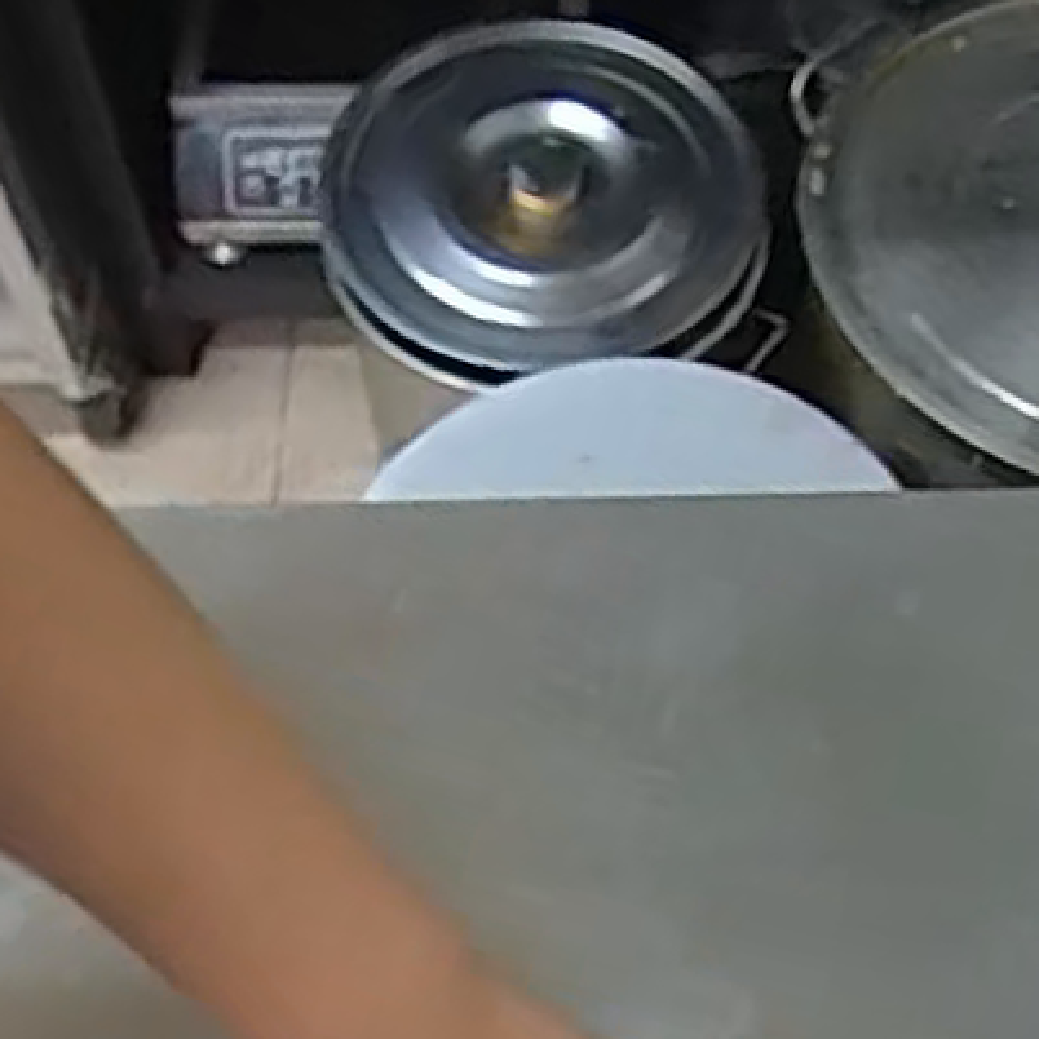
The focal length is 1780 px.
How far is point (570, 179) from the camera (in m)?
1.29
